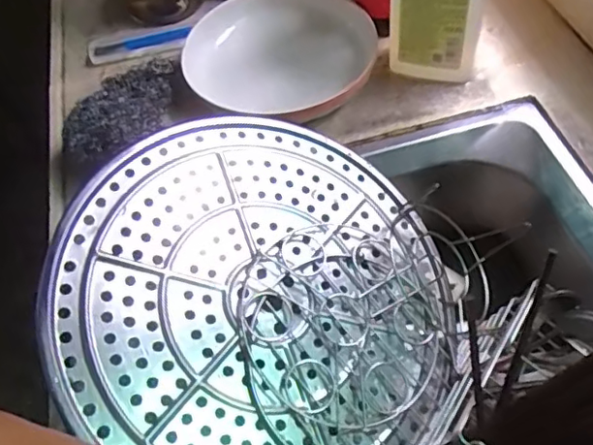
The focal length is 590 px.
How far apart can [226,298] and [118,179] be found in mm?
127

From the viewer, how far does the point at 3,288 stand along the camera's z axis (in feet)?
5.111

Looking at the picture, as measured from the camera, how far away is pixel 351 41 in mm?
625

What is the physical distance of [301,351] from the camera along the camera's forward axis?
18.41 inches

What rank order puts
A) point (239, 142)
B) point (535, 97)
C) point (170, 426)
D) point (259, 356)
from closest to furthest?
1. point (170, 426)
2. point (259, 356)
3. point (239, 142)
4. point (535, 97)

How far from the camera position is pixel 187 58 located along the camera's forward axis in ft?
2.051

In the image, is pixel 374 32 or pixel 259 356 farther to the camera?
pixel 374 32

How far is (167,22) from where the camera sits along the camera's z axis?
71.1cm

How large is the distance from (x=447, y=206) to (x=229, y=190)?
0.213 meters

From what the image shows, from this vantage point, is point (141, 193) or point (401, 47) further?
point (401, 47)

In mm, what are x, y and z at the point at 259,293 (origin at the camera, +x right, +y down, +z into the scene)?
(-29, 55, 472)

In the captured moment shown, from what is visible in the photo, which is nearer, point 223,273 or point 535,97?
point 223,273

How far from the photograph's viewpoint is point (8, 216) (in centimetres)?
161.5

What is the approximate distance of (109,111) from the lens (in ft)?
1.799

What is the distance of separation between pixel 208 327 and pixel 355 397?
0.127 m

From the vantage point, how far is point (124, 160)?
0.475 m

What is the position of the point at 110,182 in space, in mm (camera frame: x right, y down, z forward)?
(-145, -32, 470)

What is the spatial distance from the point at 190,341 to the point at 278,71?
0.335m

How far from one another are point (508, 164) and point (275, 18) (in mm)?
300

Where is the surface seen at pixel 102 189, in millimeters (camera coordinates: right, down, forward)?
(-150, -26, 464)

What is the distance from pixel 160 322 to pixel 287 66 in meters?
0.334

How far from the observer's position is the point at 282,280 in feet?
1.589

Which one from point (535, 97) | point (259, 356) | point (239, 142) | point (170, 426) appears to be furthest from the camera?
point (535, 97)
